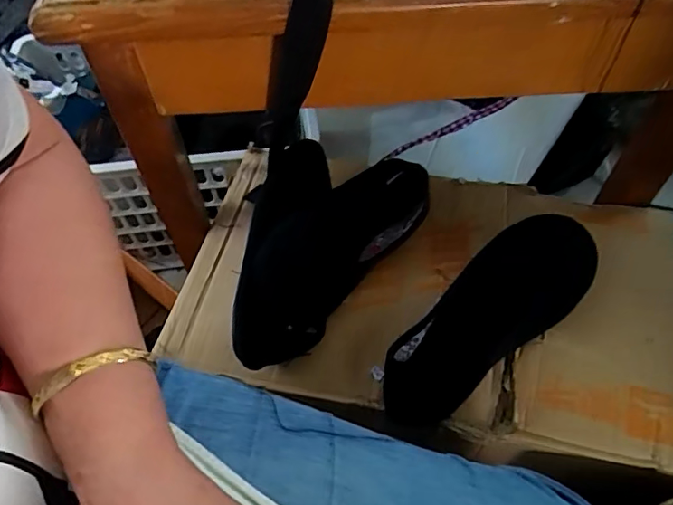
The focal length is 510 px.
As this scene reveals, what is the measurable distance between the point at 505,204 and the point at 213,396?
413 millimetres

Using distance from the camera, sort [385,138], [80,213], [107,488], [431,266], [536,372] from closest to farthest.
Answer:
1. [107,488]
2. [80,213]
3. [536,372]
4. [431,266]
5. [385,138]

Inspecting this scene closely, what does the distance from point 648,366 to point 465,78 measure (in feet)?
1.086

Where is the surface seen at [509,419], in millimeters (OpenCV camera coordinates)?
(168, 161, 497)

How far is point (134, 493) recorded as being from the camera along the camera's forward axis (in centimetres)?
21.9

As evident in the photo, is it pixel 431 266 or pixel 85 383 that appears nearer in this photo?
pixel 85 383

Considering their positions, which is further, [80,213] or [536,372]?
[536,372]

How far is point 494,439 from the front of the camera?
49.7 centimetres

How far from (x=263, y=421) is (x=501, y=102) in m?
0.779

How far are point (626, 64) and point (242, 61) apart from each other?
333 millimetres

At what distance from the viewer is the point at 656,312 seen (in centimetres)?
53.1

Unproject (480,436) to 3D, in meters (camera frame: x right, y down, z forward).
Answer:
(0.140, 0.179, 0.499)

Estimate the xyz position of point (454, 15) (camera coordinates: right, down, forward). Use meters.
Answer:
(0.091, -0.182, 0.394)

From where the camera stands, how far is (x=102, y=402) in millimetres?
236

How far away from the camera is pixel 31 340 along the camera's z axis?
24.2cm

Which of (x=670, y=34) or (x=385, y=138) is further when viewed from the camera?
(x=385, y=138)

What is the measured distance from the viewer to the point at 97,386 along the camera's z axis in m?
0.239

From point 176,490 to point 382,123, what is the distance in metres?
0.913

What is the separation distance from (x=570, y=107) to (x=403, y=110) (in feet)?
0.983

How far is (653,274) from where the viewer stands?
559mm

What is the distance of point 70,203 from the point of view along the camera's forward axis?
0.280 meters

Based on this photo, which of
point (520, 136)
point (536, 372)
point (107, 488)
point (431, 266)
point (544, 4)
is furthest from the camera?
point (520, 136)

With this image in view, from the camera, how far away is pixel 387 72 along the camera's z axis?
0.436m
